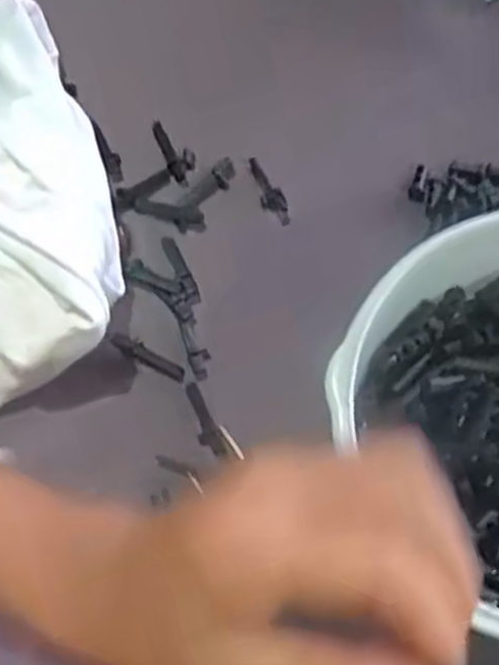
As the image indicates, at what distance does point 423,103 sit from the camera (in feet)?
1.342

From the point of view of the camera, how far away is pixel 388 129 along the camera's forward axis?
0.406 meters

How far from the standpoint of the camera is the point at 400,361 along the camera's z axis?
303 mm

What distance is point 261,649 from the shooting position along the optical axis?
18.7 centimetres

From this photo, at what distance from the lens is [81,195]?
0.353 metres

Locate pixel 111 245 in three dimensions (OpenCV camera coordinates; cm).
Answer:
(-6.1, -3.5, 36.1)

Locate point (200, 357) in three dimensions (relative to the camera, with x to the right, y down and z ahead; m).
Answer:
(-0.022, 0.014, 0.358)

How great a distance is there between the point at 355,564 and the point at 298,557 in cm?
1.4

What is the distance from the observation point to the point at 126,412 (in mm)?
354

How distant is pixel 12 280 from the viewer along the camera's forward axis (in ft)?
1.103

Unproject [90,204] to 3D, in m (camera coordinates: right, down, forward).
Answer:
(-0.068, -0.050, 0.352)

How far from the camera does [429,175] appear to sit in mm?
390

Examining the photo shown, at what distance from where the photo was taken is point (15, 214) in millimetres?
343
